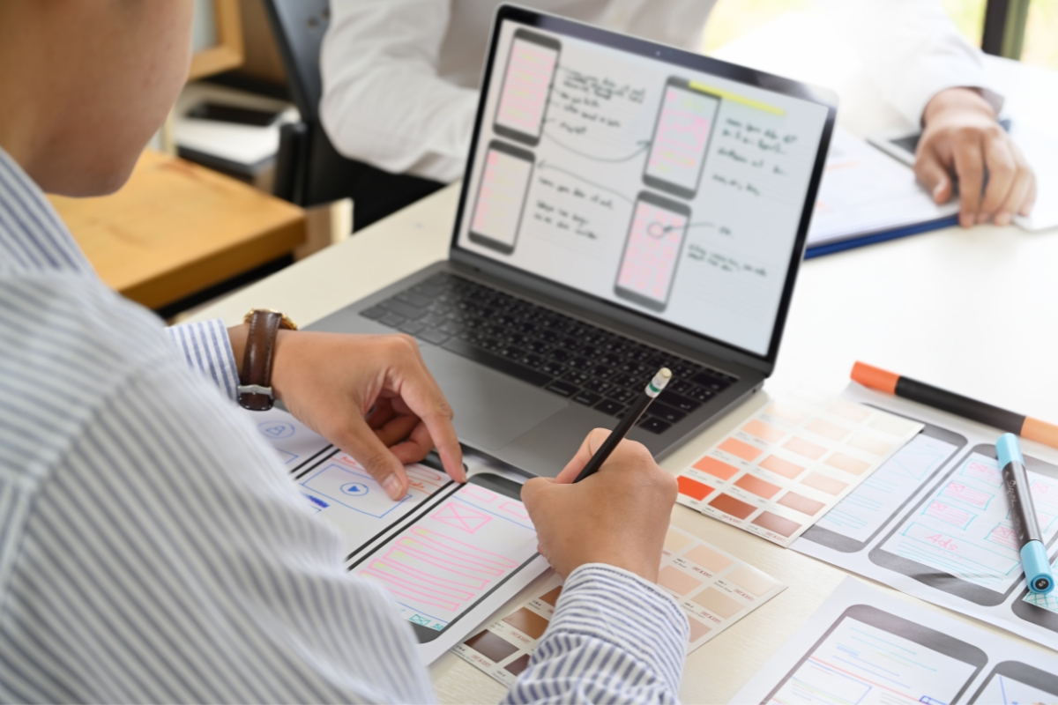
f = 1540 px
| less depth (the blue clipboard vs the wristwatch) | The wristwatch |
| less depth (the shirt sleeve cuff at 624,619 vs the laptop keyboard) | The shirt sleeve cuff |
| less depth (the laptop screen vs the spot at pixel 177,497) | The spot at pixel 177,497 |
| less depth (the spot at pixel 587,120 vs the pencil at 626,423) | The pencil at 626,423 |
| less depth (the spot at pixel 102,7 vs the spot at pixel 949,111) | The spot at pixel 102,7 |
